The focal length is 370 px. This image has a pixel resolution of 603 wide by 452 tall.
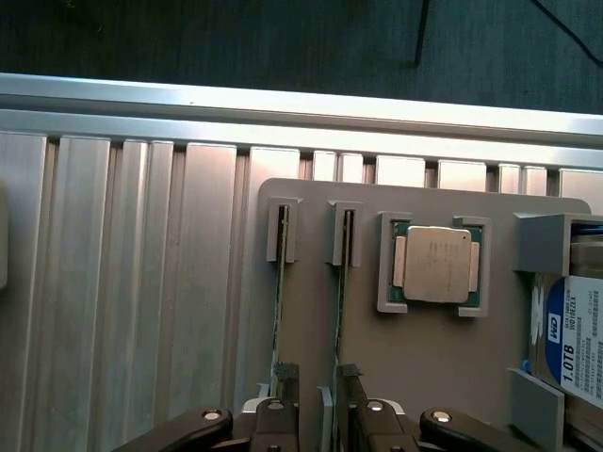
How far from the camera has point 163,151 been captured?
9.20 inches

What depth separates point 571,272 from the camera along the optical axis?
191mm

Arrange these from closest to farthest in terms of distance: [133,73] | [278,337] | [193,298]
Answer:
1. [278,337]
2. [193,298]
3. [133,73]

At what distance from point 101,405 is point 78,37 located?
118.8cm

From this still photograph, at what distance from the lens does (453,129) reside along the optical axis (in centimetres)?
24.0

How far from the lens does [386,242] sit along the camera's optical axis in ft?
0.704

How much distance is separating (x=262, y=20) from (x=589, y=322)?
1.153 meters

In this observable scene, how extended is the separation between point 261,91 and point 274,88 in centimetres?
90.3

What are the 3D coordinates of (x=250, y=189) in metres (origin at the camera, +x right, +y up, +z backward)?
(-0.032, 0.025, -0.233)

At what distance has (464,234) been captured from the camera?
0.213 meters

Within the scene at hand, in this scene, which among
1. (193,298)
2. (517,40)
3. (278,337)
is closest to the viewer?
(278,337)

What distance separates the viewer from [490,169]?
0.241 m

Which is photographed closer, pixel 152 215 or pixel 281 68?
pixel 152 215

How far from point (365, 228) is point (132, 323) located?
0.510 ft

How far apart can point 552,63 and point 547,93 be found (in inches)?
3.88

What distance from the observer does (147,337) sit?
0.229m

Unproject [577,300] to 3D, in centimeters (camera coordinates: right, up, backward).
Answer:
(14.0, -3.6, -18.5)

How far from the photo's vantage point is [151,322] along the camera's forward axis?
0.753 feet

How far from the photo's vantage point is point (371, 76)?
43.09 inches

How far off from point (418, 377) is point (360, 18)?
1.144 m

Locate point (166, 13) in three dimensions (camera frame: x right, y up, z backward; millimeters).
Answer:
(-393, 634, -1074)

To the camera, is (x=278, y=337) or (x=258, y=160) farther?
(x=258, y=160)

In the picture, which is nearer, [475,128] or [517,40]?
[475,128]
